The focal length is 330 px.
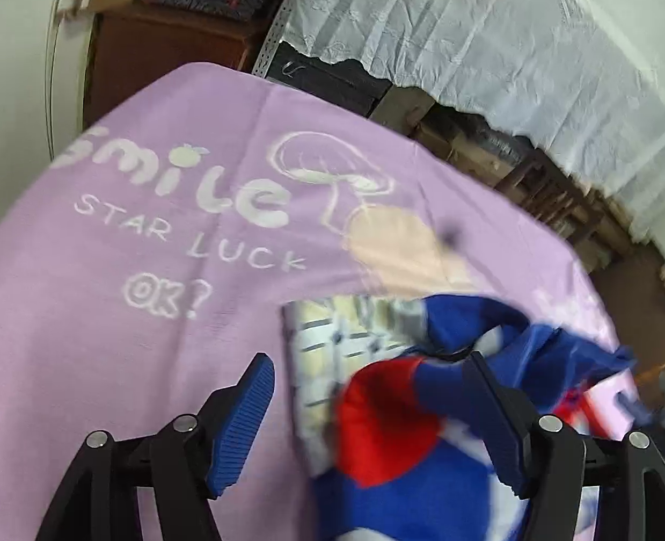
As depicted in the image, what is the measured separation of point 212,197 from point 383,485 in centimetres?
23.8

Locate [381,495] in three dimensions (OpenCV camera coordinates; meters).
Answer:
(0.021, 0.107, 0.131)

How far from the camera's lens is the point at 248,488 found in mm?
141

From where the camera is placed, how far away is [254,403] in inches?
3.82

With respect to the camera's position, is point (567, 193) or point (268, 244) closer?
point (268, 244)

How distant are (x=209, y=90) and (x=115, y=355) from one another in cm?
35.0

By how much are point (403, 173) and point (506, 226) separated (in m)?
0.219

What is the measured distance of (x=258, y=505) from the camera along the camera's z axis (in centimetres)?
13.7

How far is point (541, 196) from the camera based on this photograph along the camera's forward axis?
0.879 m

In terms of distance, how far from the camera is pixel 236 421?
83 mm

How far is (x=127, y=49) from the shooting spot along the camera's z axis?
0.737 m

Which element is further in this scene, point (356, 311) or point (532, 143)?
point (532, 143)

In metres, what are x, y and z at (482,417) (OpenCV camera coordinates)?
(0.044, 0.044, 0.084)

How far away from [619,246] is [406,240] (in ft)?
4.979

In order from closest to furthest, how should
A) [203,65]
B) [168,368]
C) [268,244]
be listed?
1. [168,368]
2. [268,244]
3. [203,65]

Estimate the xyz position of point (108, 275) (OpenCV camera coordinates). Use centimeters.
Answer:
(-14.5, 0.3, 17.8)

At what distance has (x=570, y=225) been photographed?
3.611ft

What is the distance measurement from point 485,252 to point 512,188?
0.726 meters

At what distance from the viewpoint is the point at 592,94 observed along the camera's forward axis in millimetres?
754

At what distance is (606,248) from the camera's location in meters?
1.185

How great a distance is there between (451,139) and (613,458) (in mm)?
1158

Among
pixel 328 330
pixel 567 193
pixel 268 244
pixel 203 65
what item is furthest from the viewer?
pixel 567 193

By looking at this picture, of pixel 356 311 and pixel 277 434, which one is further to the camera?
pixel 356 311
